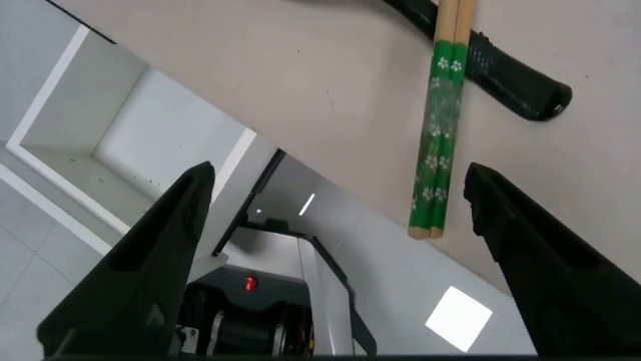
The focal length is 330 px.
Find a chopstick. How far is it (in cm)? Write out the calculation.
Pixel: (455, 16)
Opposite edges: (424, 116), (457, 121)
Size in the image = sqrt((457 - 424)^2 + (121 - 116)^2) = 33 px
Actual size: about 1.3 cm
Depth = focal length * actual size / size in the image = 330 * 1.3 / 33 = 13.0 cm
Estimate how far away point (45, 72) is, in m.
1.01
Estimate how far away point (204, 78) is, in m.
0.17
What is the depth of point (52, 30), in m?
1.00
